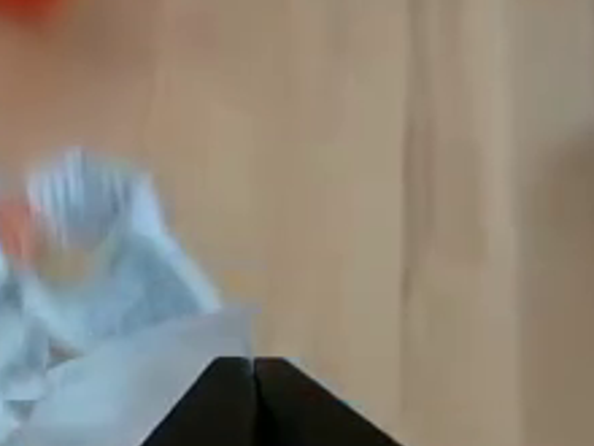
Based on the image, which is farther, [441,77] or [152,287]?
[441,77]

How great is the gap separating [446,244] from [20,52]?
16.1cm

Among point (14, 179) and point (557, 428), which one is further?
point (557, 428)

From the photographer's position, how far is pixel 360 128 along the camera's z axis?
1.054 ft

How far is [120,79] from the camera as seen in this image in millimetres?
283

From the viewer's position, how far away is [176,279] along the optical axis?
10.48 inches

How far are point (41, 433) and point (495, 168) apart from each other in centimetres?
19.8

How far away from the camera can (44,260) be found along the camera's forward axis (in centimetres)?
24.9

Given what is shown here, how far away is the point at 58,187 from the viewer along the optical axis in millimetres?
258

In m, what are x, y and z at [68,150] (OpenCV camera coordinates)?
(-0.071, -0.023, 0.266)

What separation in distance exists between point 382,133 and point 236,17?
67 mm

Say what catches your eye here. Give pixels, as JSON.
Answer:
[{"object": "pale sachet", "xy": [130, 398]}]

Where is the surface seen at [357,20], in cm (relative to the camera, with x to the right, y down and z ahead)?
(2.1, -7.5, 33.7)

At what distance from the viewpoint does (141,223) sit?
0.267 metres

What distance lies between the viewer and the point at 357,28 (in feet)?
1.102

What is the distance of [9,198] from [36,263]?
0.021 meters

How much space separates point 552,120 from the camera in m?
0.367
